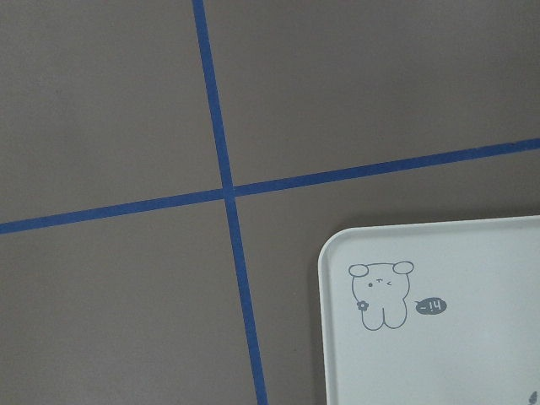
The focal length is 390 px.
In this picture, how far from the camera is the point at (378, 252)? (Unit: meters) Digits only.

0.363

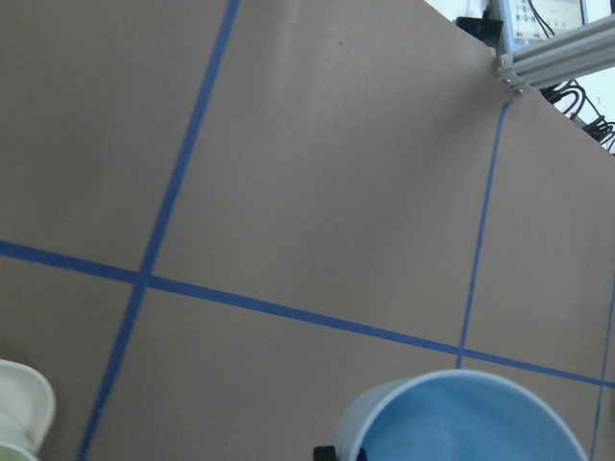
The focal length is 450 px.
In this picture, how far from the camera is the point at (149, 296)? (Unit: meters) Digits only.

0.352

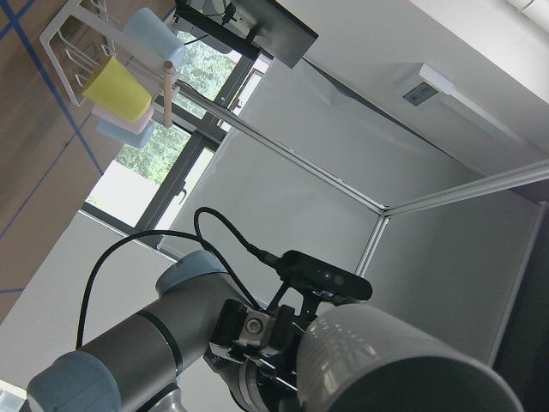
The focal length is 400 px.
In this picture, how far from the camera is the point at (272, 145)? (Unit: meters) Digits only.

1.408

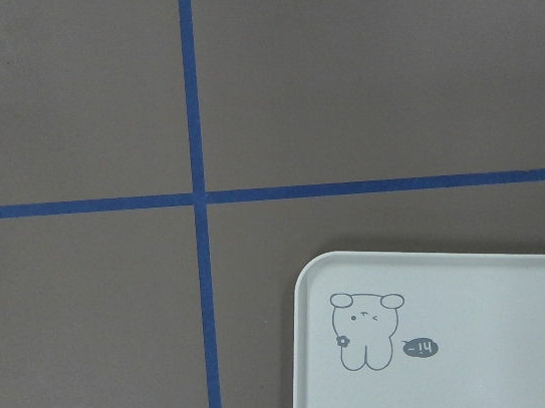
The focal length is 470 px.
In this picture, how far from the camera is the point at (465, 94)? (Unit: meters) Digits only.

0.376

